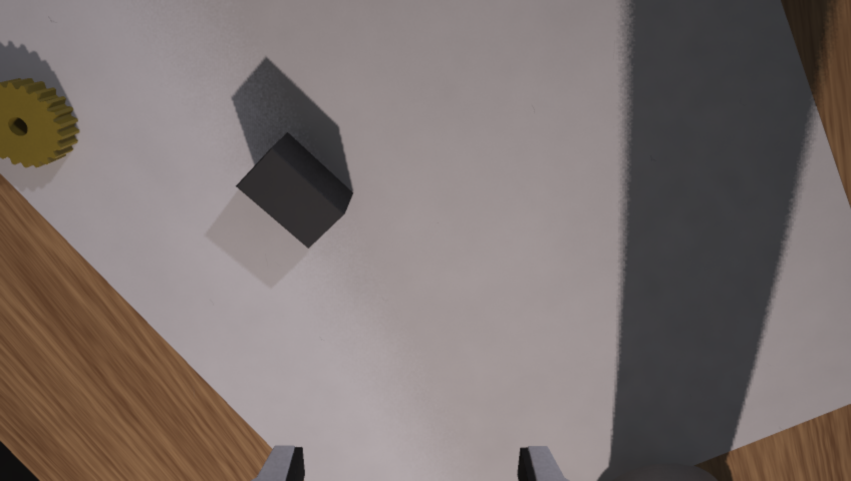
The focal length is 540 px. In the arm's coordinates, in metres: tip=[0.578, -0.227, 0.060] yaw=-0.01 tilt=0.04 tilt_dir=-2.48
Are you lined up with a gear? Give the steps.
Gear: pixel (34, 123)
Going straight down, the gripper lands at: (423, 235)
Offset right in the image ~ -0.178 m
Offset up in the image ~ 0.057 m
Image right, in the arm's axes = (cos(yaw), sin(yaw)) = (cos(-0.01), sin(-0.01)) = (1.000, -0.010)
Image up, in the arm's axes = (-sin(yaw), cos(yaw)) = (0.010, 1.000)
Move = offset right * image right + offset up * image up = -0.178 * (1.000, -0.010) + 0.057 * (0.010, 1.000) = (-0.177, 0.059) m
New position = tip + move = (0.578, -0.227) + (-0.177, 0.059) = (0.401, -0.168) m
Length of the move = sqrt((-0.177)**2 + 0.059**2) = 0.187 m
Lined up (within 0.02 m)? 0.187 >= 0.02, so no
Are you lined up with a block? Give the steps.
Block: pixel (296, 190)
Going straight down, the gripper lands at: (423, 235)
Offset right in the image ~ -0.056 m
Offset up in the image ~ 0.033 m
Image right, in the arm's axes = (cos(yaw), sin(yaw)) = (cos(-0.01), sin(-0.01)) = (1.000, -0.010)
Image up, in the arm's axes = (-sin(yaw), cos(yaw)) = (0.010, 1.000)
Move = offset right * image right + offset up * image up = -0.056 * (1.000, -0.010) + 0.033 * (0.010, 1.000) = (-0.056, 0.034) m
New position = tip + move = (0.578, -0.227) + (-0.056, 0.034) = (0.522, -0.193) m
Length of the move = sqrt((-0.056)**2 + 0.034**2) = 0.066 m
Lined up (within 0.02 m)? 0.066 >= 0.02, so no
